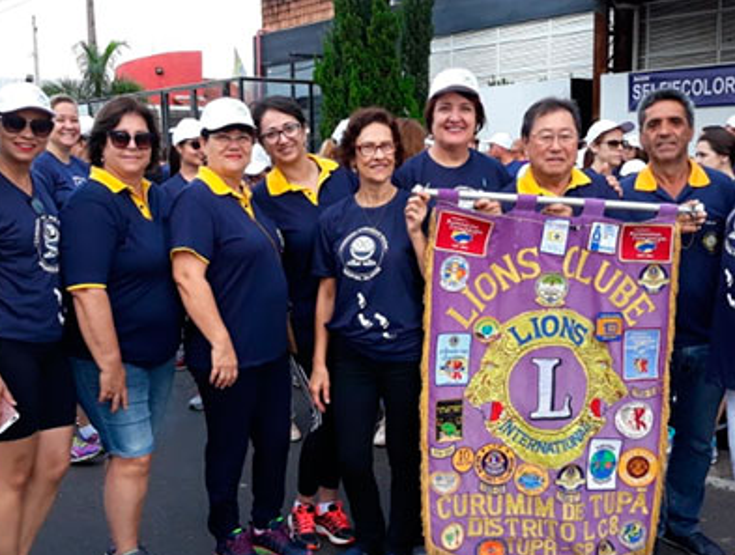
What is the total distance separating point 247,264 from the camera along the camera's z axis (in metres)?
3.38

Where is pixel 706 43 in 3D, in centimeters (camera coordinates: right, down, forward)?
(544, -376, 1386)

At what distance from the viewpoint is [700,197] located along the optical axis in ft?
12.1

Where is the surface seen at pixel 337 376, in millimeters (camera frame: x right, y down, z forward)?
(-127, 418, 3568)

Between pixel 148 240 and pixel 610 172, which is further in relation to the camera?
pixel 610 172

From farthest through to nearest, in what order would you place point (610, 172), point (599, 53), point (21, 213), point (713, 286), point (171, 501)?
point (599, 53), point (610, 172), point (171, 501), point (713, 286), point (21, 213)

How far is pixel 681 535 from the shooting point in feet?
12.7

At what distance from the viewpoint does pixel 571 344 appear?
11.4ft

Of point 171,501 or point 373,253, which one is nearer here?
point 373,253

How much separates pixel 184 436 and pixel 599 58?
1153cm

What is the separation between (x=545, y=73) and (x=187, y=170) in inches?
469

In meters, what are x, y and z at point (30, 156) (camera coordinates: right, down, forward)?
(-1.24, -0.45, 3.10)

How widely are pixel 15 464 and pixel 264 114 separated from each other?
1859mm

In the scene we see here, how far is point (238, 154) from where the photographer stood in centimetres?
345

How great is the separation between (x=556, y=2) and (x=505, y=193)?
13.8m

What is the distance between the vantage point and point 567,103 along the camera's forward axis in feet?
11.8

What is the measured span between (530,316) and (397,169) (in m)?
1.00

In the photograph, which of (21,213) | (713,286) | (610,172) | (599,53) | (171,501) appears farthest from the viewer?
(599,53)

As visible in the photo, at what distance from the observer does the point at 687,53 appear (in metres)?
14.1

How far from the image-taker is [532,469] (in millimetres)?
3531

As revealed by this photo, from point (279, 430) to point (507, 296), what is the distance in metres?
1.14

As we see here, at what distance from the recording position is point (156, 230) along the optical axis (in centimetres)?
332

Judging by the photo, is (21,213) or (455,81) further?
(455,81)
